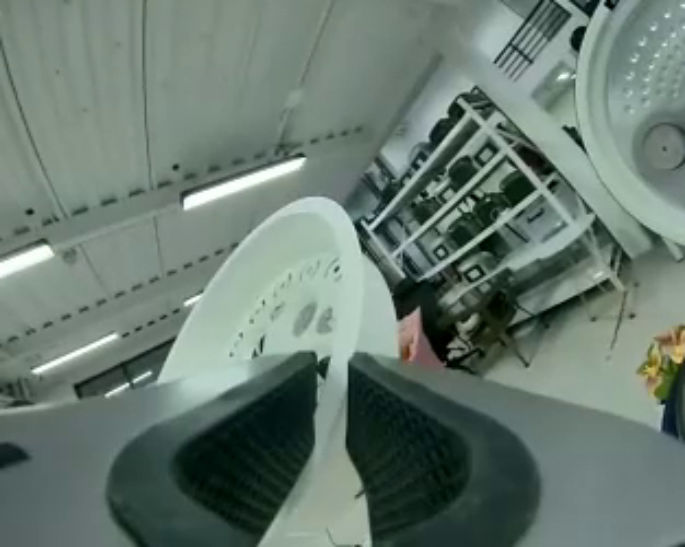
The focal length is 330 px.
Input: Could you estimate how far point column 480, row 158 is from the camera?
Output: approximately 2.63m
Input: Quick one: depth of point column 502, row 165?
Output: approximately 2.60m
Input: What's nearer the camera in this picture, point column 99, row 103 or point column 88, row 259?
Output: point column 99, row 103
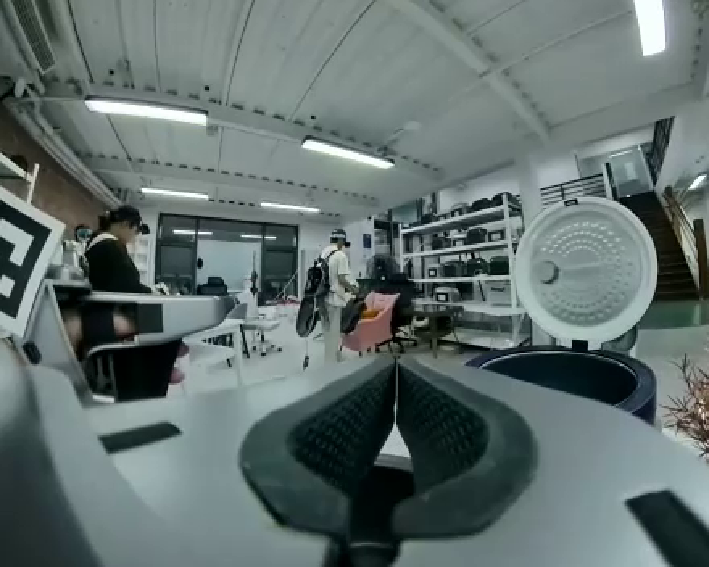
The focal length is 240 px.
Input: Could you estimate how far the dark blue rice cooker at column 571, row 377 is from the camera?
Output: approximately 0.30m
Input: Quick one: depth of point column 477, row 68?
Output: approximately 1.25m
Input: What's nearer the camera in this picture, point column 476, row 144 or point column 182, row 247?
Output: point column 476, row 144
